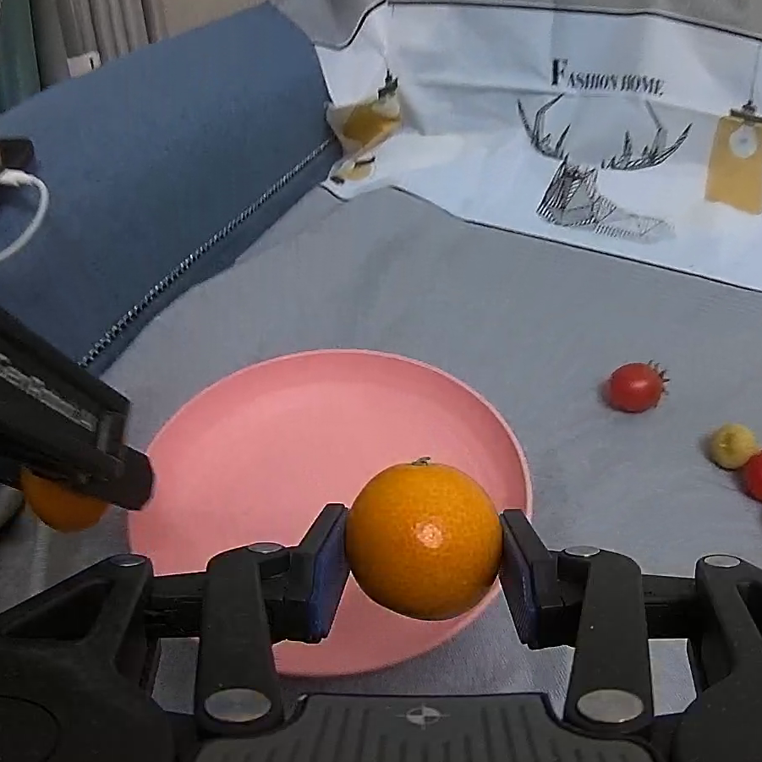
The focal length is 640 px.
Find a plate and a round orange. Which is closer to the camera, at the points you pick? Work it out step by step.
Plate: at (293, 435), depth ~ 34.5 cm
Round orange: at (424, 530), depth ~ 12.1 cm
Compare the depths: 12.1 < 34.5
Closer to the camera: round orange
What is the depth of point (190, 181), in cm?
42.2
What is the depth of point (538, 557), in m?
0.108
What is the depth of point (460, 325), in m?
0.433
